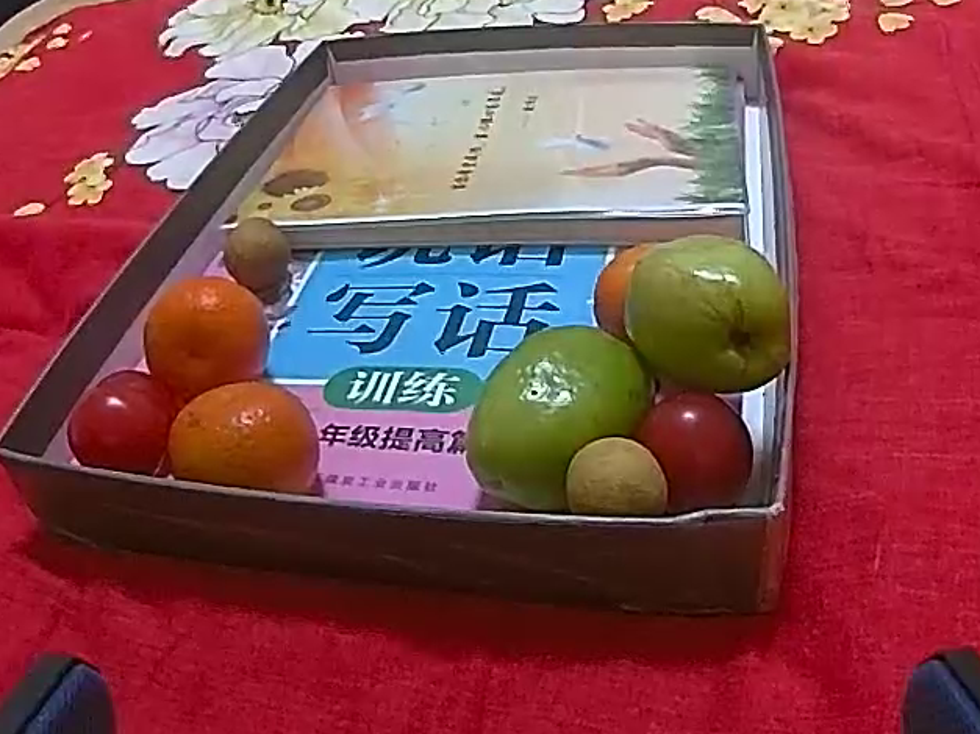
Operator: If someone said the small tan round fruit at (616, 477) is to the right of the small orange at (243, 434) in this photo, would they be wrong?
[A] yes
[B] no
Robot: B
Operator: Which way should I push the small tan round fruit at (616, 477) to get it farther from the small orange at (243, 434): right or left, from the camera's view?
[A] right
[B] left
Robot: A
